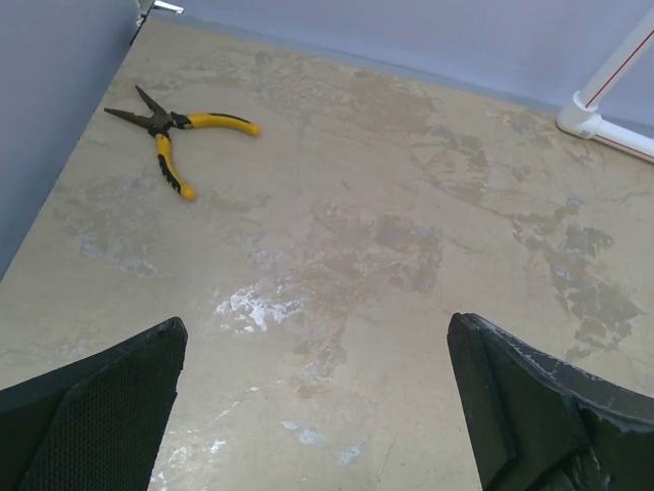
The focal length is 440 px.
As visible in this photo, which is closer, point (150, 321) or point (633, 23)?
point (150, 321)

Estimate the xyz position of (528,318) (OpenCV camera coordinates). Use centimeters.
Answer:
(20.6, 7.4, 43.6)

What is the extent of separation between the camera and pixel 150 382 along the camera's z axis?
0.110 metres

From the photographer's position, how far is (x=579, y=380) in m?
0.088

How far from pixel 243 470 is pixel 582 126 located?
0.545 metres

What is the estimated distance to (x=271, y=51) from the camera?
1.836ft

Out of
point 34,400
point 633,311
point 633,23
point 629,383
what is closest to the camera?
point 34,400

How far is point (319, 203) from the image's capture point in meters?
0.467

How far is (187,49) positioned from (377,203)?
30.4 cm

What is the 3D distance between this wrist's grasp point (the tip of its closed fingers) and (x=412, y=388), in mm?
275

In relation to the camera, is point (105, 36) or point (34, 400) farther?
point (105, 36)

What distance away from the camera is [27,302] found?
387 mm

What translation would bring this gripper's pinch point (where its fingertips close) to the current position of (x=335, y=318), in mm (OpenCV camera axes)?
(9, 43, 264)

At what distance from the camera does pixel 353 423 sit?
1.222ft

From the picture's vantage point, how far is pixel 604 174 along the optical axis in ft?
1.760

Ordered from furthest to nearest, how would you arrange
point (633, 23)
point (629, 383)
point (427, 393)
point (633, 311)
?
point (633, 23)
point (633, 311)
point (629, 383)
point (427, 393)

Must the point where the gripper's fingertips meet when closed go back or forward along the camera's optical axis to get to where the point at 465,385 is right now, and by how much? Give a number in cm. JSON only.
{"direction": "back", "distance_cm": 2.1}

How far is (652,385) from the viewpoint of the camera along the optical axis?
41.8 cm

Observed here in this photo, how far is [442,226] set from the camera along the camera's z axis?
473mm

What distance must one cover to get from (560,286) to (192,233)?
0.385 meters

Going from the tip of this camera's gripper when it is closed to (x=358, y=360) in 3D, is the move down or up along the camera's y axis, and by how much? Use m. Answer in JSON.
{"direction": "down", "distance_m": 0.079}

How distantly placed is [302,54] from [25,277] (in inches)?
15.64

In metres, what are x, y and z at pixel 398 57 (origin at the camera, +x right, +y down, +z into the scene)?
(0.097, -0.254, 0.592)

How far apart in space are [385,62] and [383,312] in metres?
0.354

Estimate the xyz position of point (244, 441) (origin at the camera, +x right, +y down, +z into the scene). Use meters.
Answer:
(-0.067, 0.159, 0.357)

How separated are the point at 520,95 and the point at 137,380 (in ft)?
2.071

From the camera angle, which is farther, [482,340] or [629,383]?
[629,383]
